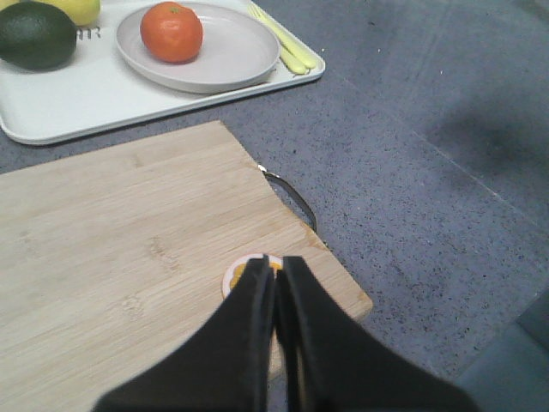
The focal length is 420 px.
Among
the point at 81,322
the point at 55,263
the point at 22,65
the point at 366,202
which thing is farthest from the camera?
the point at 22,65

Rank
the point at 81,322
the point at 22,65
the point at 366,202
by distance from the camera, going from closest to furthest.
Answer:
the point at 81,322 → the point at 366,202 → the point at 22,65

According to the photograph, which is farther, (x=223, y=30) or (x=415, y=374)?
(x=223, y=30)

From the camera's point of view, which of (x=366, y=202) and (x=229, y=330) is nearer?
(x=229, y=330)

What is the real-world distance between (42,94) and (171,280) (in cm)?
27.2

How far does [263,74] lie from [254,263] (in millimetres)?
410

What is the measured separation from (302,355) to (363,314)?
0.794ft

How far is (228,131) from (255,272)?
1.070 feet

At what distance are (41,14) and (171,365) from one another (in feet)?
1.55

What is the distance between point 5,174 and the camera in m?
0.34

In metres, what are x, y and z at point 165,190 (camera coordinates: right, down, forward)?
(-0.093, 0.003, 0.357)

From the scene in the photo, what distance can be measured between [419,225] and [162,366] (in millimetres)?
362

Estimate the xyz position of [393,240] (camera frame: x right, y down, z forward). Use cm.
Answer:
(10.6, 4.8, 37.7)

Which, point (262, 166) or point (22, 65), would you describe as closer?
point (262, 166)

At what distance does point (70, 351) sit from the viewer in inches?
10.05

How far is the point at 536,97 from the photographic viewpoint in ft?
2.02

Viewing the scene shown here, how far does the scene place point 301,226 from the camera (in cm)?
35.1

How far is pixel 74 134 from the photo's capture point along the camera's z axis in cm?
39.5

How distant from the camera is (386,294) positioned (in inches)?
13.21

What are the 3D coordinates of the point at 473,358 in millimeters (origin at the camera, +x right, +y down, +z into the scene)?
(144, 125, 309)

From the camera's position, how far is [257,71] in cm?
53.9

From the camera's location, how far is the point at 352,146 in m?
0.47

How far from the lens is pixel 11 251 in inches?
11.63
